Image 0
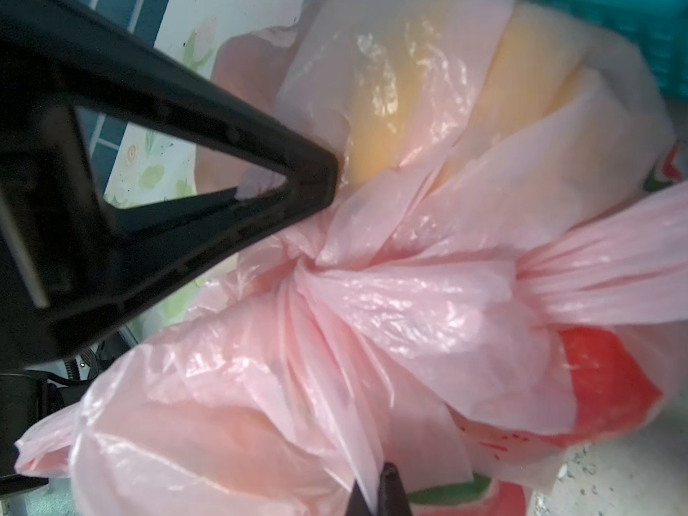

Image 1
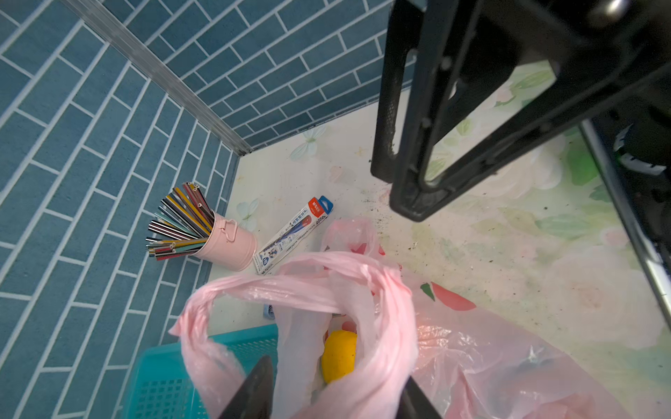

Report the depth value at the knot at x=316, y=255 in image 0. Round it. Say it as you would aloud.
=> Eleven centimetres.
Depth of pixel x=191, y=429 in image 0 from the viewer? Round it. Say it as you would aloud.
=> Ten centimetres.
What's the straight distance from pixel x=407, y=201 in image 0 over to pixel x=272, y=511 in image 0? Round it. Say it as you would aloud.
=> Nine centimetres.
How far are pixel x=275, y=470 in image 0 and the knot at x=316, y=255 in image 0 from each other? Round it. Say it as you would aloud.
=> Six centimetres.
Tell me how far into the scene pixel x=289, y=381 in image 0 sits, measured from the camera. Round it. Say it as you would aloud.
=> Ten centimetres.
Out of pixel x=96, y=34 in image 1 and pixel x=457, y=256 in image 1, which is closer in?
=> Pixel x=457, y=256 in image 1.
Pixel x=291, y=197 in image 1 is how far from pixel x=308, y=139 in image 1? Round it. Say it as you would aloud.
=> Sixteen centimetres.
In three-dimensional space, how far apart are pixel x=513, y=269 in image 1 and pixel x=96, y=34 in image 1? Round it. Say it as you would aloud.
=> Eighty-three centimetres.
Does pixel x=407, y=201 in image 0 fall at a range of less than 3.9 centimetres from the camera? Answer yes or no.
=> No.
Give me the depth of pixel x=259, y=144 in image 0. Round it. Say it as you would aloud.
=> Eight centimetres.
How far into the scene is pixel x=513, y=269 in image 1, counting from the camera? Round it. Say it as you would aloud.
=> Twenty-nine centimetres.
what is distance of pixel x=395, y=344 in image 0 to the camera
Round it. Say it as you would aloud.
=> Nine centimetres.
